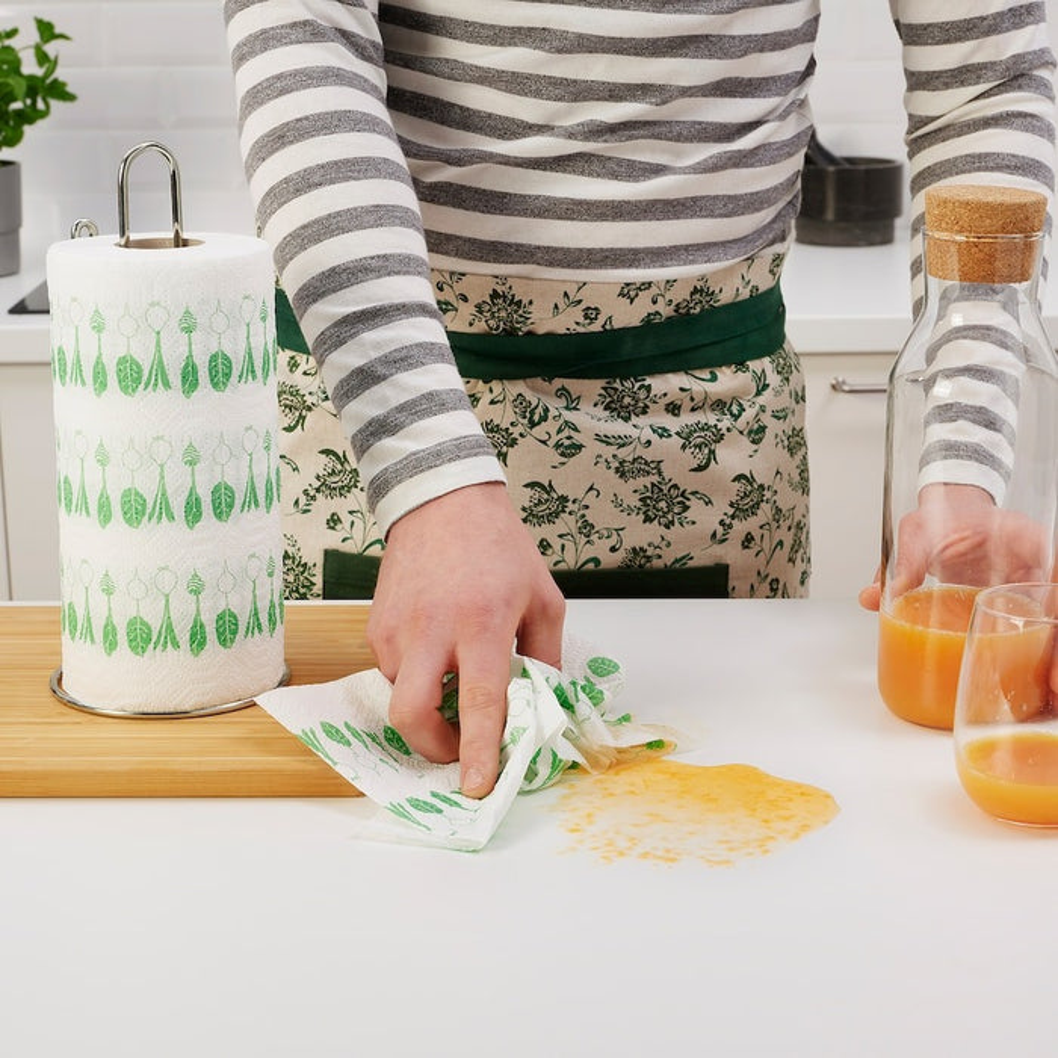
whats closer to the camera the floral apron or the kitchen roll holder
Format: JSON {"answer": "kitchen roll holder"}
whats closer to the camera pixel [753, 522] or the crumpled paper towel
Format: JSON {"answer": "crumpled paper towel"}
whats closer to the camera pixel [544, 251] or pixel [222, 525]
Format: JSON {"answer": "pixel [222, 525]"}
